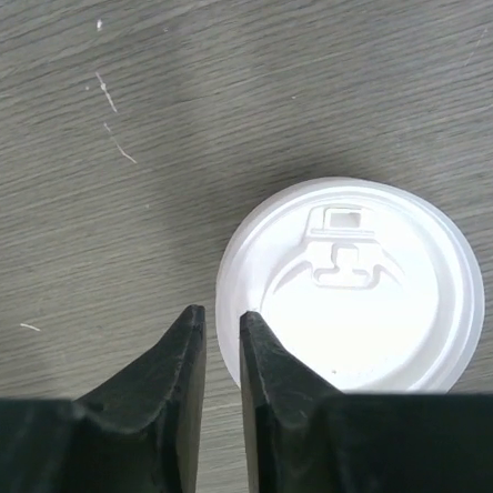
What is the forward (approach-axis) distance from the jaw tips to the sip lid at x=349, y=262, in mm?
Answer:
About 24 mm.
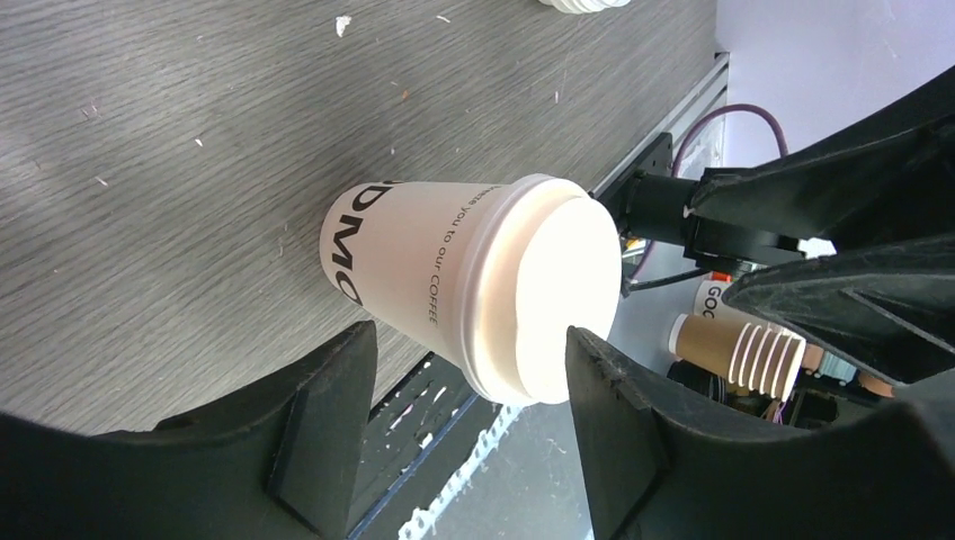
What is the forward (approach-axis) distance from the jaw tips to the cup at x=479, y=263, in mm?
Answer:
About 18 mm.
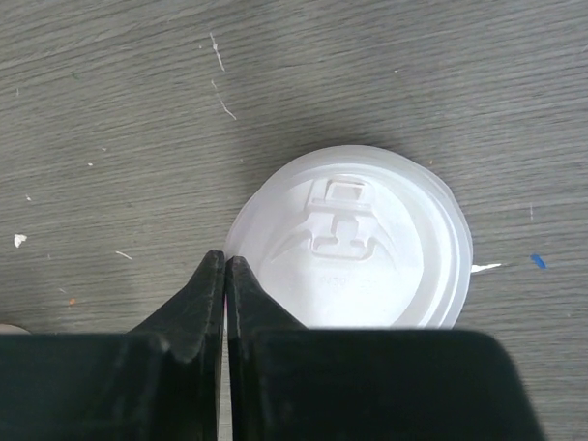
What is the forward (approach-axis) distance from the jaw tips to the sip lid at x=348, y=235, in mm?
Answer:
About 18 mm.
